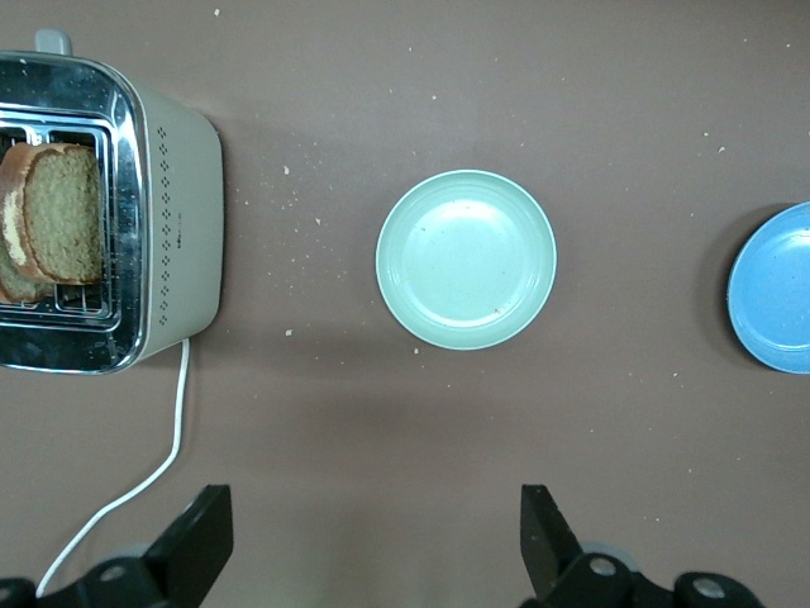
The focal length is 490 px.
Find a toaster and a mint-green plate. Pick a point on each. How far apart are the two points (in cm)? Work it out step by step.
Toaster: at (158, 152), depth: about 39.8 cm
Mint-green plate: at (465, 246), depth: about 55.8 cm
Difference across the image: about 27.4 cm
Depth difference = 55.8 - 39.8 = 16.0 cm
Distance = sqrt(difference across the image^2 + depth difference^2) = sqrt(27.4^2 + 16.0^2) = 31.7 cm
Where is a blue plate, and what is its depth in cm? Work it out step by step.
Position in the image: (768, 285)
Edges: (768, 221), (768, 365)
Size in the image = 365 - 221 = 144 px
True size: about 16.5 cm
Distance = focal length * true size / size in the image = 490 * 16.5 / 144 = 56.1 cm
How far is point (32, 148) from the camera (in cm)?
34.6
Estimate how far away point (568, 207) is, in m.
0.555
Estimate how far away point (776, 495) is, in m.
0.610
